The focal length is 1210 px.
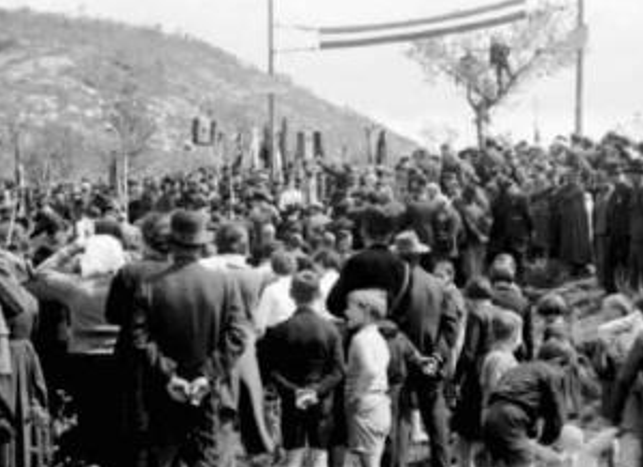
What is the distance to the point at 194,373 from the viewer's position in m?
6.79

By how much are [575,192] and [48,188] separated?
2009 centimetres

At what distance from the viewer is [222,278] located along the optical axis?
22.5ft

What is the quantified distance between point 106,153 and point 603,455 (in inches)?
1879

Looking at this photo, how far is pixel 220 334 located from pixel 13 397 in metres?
1.83

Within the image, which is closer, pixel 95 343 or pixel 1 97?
pixel 95 343

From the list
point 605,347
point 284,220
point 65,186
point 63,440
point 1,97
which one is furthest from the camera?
point 1,97

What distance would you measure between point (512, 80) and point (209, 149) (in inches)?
678

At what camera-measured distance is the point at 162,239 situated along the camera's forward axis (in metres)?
7.52

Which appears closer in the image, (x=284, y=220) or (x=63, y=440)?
(x=63, y=440)

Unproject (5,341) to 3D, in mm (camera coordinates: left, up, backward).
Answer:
(1873, -638, -7212)

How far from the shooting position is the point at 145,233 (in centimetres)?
802

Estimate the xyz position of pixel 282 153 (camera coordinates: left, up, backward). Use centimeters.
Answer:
(110, 226, -3445)

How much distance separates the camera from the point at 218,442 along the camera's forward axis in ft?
22.5

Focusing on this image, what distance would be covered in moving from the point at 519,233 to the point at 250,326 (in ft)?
36.8

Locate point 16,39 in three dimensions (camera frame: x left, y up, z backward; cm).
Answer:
(1786, 1133, -7129)

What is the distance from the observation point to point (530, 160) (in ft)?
76.4

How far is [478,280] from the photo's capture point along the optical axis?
404 inches

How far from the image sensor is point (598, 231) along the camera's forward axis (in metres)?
17.9

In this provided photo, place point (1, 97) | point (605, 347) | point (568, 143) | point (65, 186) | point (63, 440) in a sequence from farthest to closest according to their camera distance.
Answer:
point (1, 97)
point (65, 186)
point (568, 143)
point (605, 347)
point (63, 440)

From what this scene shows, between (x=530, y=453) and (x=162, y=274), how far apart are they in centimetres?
281

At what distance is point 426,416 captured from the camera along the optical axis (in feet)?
31.2

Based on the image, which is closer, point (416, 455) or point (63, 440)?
point (63, 440)
